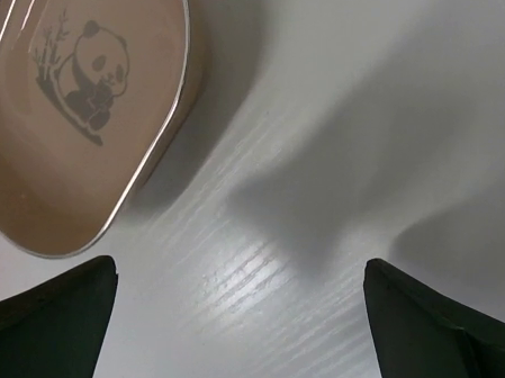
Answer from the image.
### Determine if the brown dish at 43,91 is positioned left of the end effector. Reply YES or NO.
YES

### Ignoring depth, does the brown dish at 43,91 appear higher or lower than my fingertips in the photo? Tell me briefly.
The brown dish at 43,91 is higher in the photo.

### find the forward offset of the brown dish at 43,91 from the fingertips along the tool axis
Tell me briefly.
4.0 inches along the approach axis.

